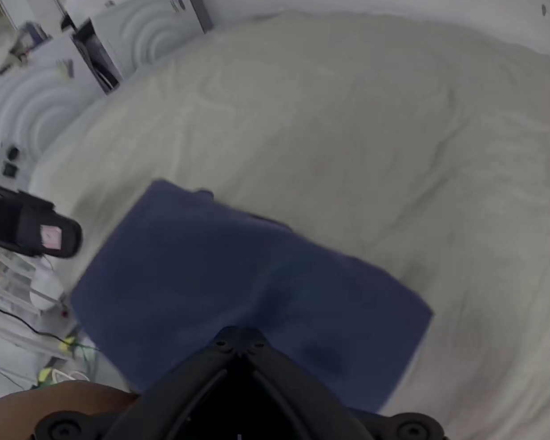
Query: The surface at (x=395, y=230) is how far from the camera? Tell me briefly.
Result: The depth of the surface at (x=395, y=230) is 18.8 cm.
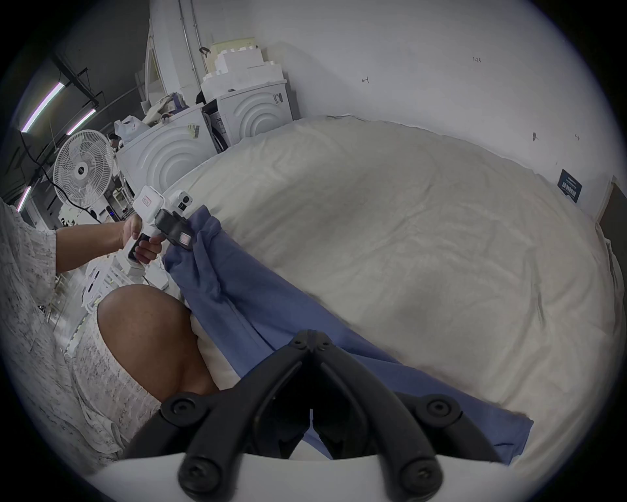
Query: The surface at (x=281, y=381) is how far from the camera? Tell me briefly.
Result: The depth of the surface at (x=281, y=381) is 5.9 cm.
